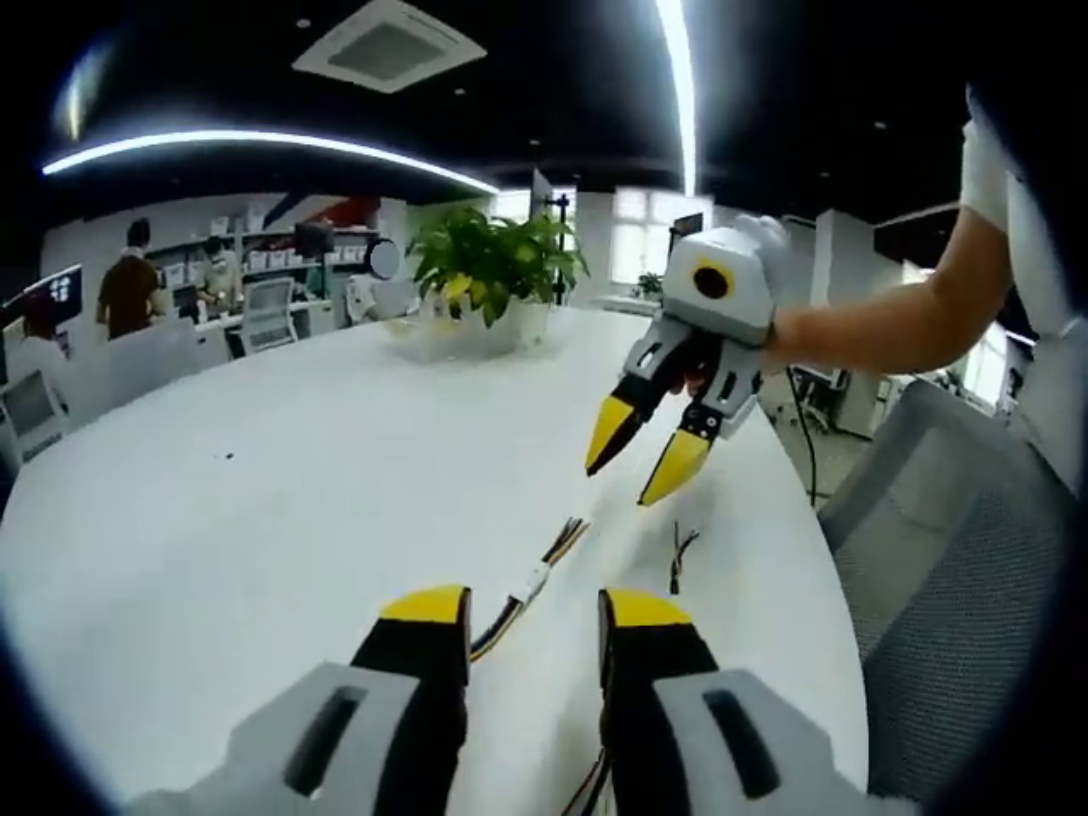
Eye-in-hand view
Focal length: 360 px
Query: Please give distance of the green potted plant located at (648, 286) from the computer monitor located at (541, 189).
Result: 95.3 in
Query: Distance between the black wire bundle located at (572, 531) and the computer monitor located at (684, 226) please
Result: 126.1 in
